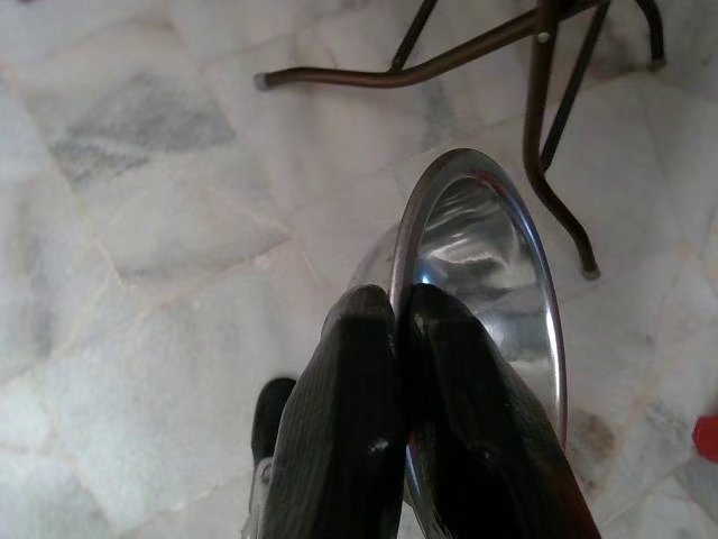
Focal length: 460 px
Query: depth of the spot at pixel (421, 472)
Reply in plain English.
Result: I'd estimate 74 mm.
Query: How far from the camera would you say the spot at pixel (561, 197) is? Reply in plain English.
Result: It's 812 mm away.
Query: Depth of the spot at pixel (184, 203) from the viewer? Reply in plain English.
Result: That's 676 mm.
Query: Which of the spot at pixel (199, 326) or the spot at pixel (682, 80) is the shorter distance from the camera? Reply in plain English.
Result: The spot at pixel (199, 326) is closest.
Query: the depth at the spot at pixel (208, 191)? Reply in plain English.
Result: Its depth is about 686 mm.
